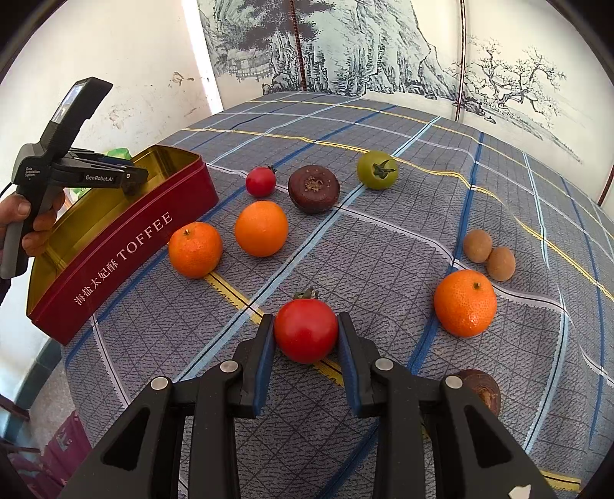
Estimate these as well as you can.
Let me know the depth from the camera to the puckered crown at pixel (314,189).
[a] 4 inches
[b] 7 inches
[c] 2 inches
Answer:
b
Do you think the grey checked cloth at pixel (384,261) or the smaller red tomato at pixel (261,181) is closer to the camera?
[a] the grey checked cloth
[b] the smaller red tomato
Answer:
a
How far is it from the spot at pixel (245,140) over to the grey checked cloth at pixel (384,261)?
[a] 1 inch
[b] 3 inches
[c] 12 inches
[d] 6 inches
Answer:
c
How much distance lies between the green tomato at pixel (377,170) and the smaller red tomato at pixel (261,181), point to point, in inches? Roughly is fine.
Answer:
4 inches
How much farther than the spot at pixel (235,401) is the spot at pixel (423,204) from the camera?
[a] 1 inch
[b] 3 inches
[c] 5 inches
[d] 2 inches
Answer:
c
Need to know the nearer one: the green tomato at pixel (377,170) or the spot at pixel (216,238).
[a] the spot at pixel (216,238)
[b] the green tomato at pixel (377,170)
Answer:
a
